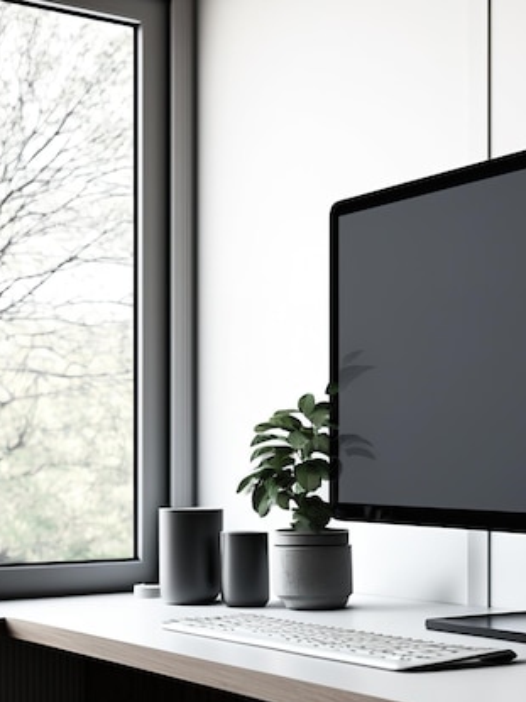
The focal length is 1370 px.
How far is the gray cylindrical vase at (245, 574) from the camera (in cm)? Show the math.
Opposite edges: (244, 530), (246, 607)
Real span: about 12.3 cm
Span in the image = sqrt((246 - 244)^2 + (607 - 530)^2) = 77 px
Distance from the camera = focal length * real span / span in the image = 1370 * 12.3 / 77 = 218.8 cm
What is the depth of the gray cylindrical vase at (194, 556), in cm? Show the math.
Opposite edges: (190, 507), (190, 605)
Real span: about 16.5 cm
Span in the image = 605 - 507 = 98 px
Distance from the camera = focal length * real span / span in the image = 1370 * 16.5 / 98 = 230.7 cm
